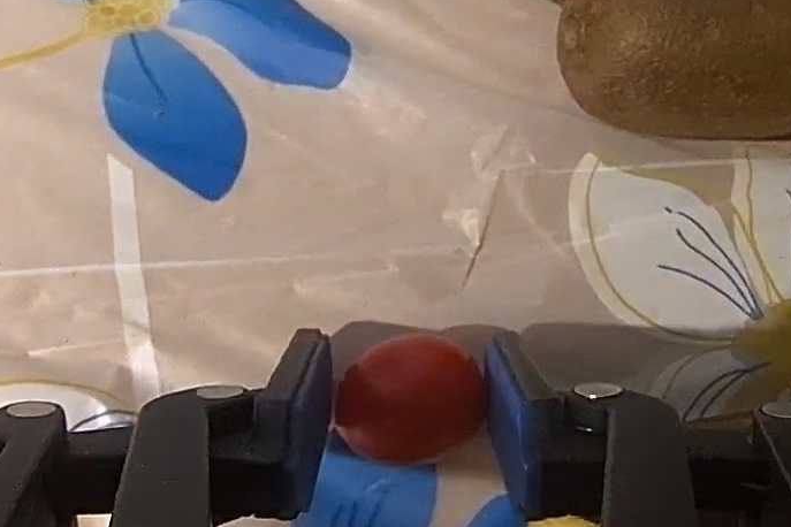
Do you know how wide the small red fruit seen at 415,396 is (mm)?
25 mm
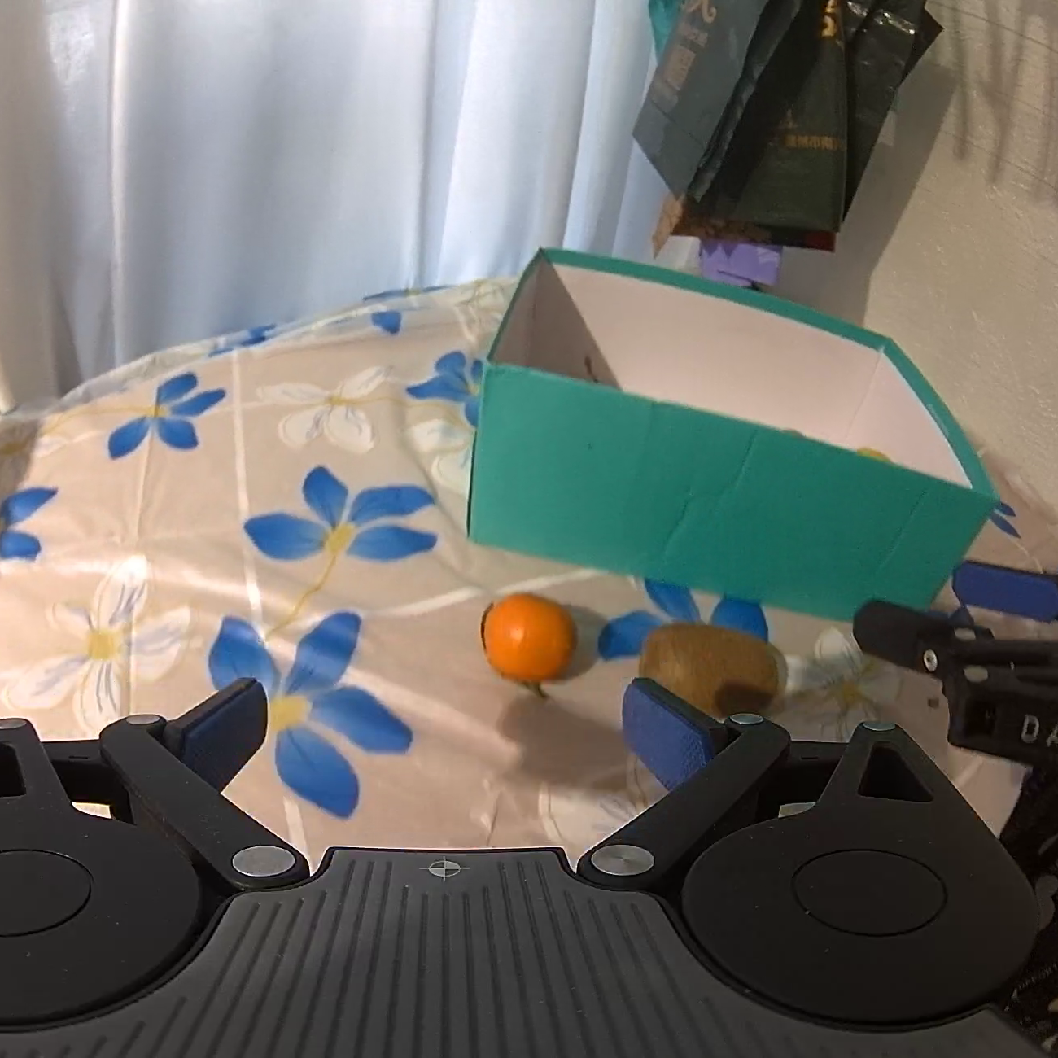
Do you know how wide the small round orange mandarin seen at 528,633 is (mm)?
41 mm
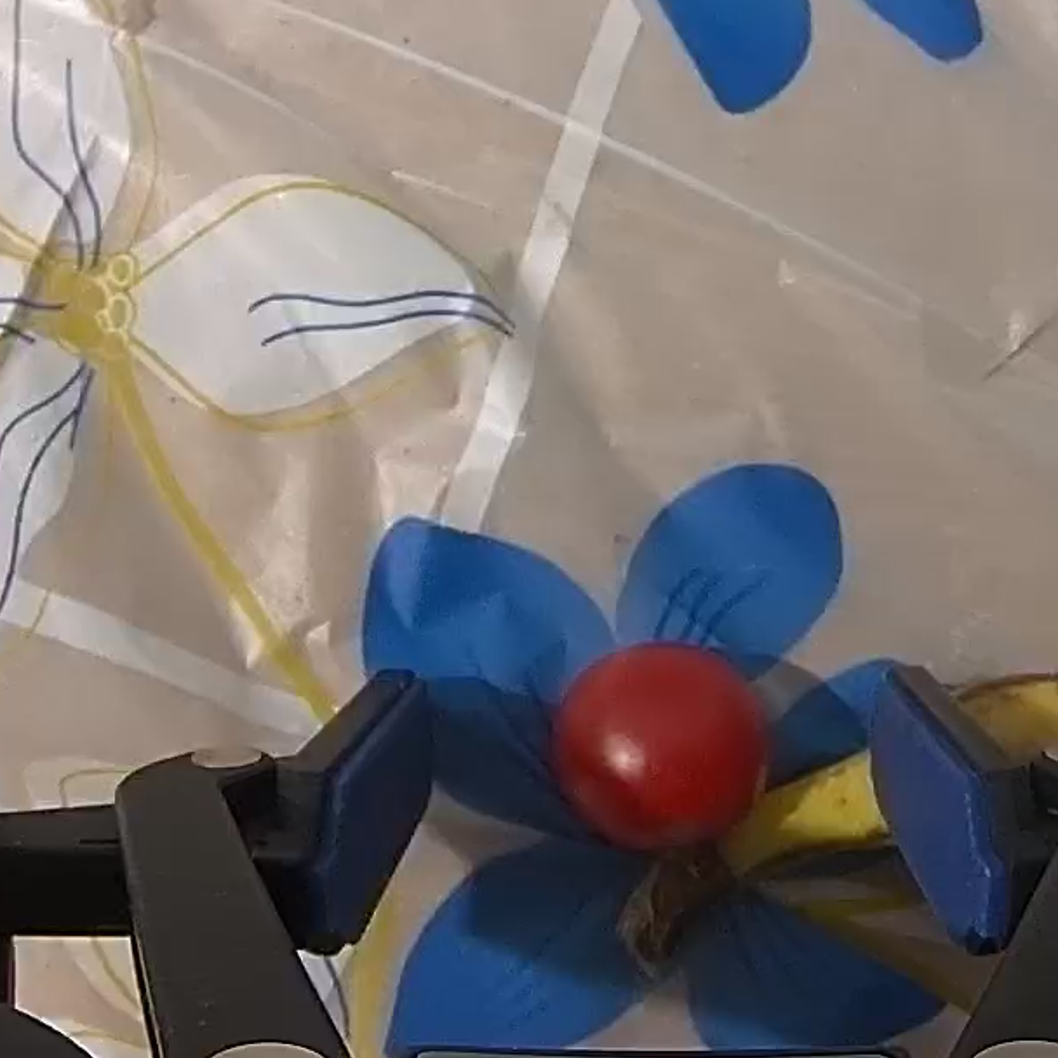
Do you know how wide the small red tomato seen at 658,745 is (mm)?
27 mm
